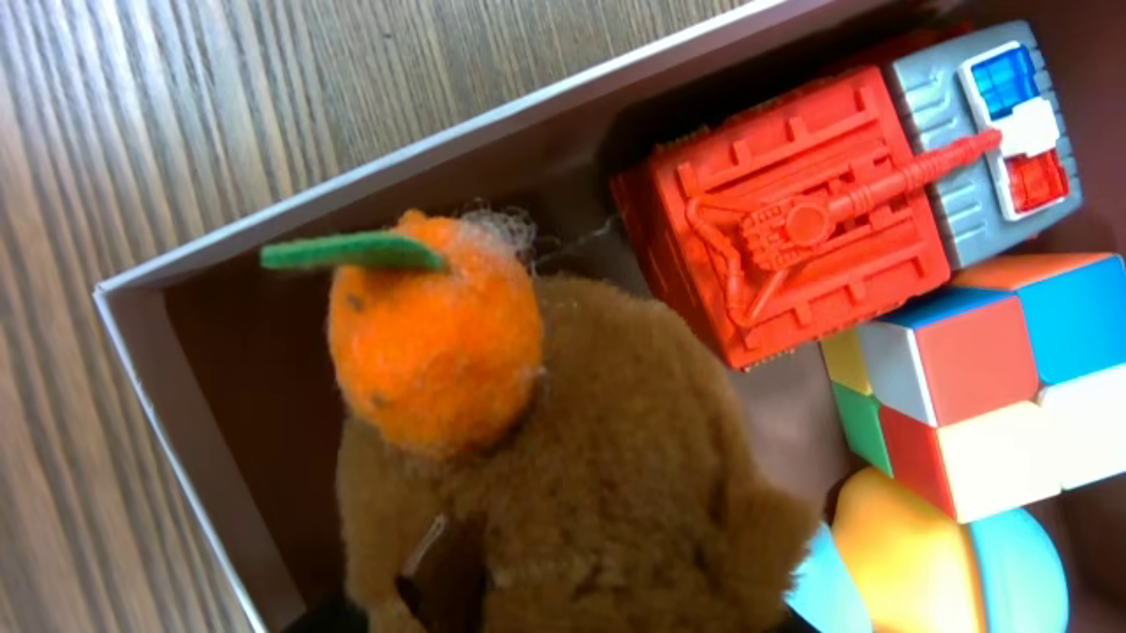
Which piece, right or left, would the brown plush toy land in if the picture were sliced top to bottom at a point between the brown plush toy and the green leaf?
A: right B: left

A

To shift the view from the green leaf toward the brown plush toy, should the camera pan right or left?
A: right B: left

A

